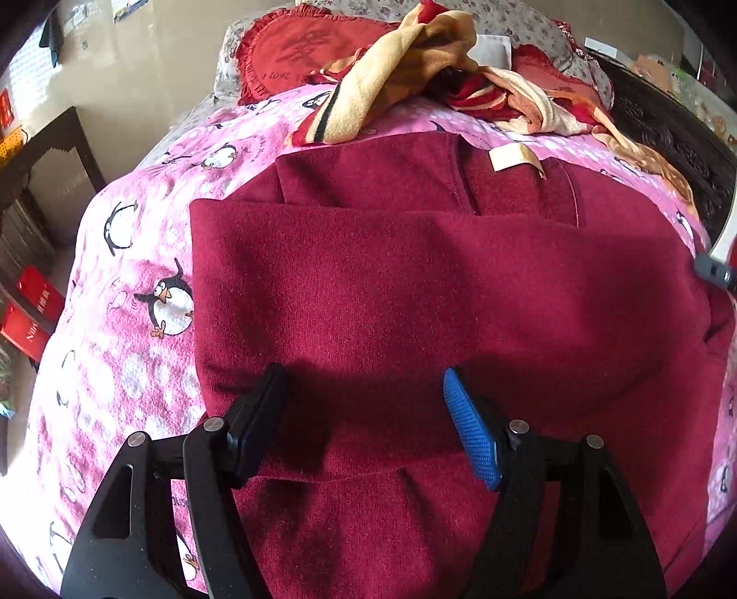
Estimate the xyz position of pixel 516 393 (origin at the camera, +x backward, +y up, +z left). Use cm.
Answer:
(-11.5, -4.3, -7.1)

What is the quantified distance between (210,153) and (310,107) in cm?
10.2

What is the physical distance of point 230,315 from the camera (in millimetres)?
118

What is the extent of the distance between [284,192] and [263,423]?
12.2 centimetres

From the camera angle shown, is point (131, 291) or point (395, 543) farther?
point (131, 291)

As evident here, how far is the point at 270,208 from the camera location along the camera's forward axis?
0.455 ft

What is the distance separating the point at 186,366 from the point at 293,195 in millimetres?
109

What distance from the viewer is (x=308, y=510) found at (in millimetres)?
93

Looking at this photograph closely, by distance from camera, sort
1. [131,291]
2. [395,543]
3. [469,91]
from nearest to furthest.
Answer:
1. [395,543]
2. [131,291]
3. [469,91]

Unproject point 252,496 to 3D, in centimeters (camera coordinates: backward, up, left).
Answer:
(-8.9, -7.9, 4.6)

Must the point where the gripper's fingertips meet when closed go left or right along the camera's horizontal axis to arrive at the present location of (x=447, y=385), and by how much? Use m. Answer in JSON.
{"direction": "right", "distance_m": 0.034}

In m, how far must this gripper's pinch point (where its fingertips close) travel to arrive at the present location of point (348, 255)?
0.06

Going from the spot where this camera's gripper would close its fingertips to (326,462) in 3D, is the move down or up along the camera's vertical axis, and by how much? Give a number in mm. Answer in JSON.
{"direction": "down", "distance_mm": 28}

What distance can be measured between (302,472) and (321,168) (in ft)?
0.52

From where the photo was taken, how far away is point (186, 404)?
0.12 metres

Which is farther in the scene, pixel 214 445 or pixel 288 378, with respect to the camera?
pixel 288 378

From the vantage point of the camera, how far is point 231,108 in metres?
0.42

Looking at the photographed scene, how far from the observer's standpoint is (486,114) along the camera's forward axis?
235 mm

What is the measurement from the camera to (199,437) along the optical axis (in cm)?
6.5

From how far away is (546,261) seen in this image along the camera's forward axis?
0.13 metres

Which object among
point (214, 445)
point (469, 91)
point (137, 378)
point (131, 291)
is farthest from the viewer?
point (469, 91)

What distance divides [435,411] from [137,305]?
0.18m

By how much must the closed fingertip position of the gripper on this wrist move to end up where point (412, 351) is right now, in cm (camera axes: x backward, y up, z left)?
(1.0, 1.3, -2.1)

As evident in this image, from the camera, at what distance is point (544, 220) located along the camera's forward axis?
143 mm

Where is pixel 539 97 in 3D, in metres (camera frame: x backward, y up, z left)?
(-0.202, 0.220, -0.188)

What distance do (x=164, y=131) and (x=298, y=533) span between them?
1.42m

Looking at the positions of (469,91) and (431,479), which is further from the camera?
(469,91)
